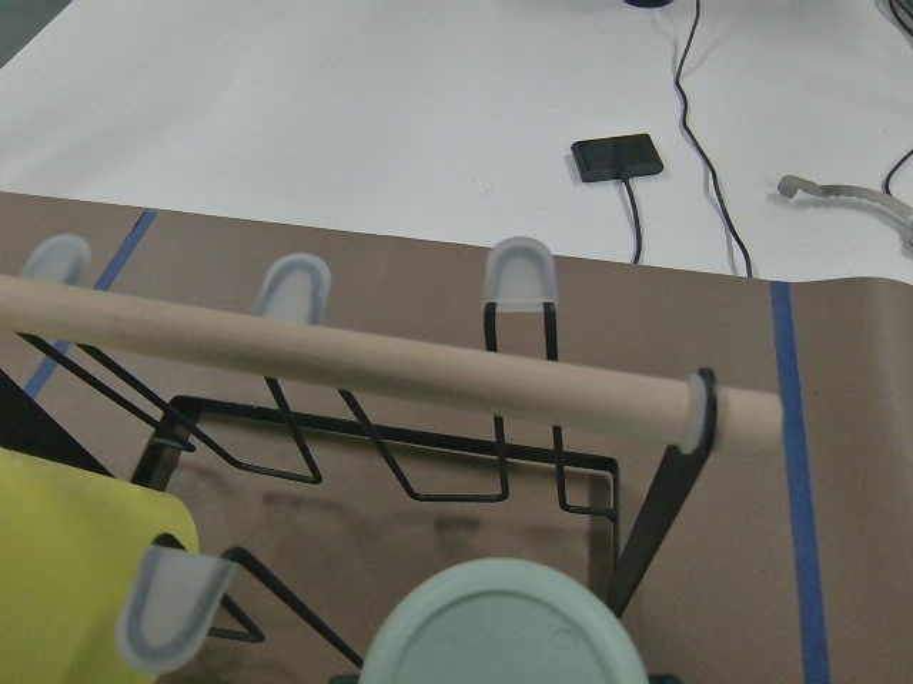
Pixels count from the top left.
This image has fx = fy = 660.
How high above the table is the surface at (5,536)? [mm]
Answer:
145 millimeters
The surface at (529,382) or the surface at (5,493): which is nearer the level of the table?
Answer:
the surface at (5,493)
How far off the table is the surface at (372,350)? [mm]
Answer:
176 millimeters
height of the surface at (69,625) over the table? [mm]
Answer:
124 millimeters
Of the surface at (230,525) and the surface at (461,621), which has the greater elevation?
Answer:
the surface at (461,621)
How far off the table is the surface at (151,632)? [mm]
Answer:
152 millimeters
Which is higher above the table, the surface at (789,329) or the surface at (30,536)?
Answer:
the surface at (30,536)
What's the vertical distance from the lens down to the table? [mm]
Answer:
299 millimeters
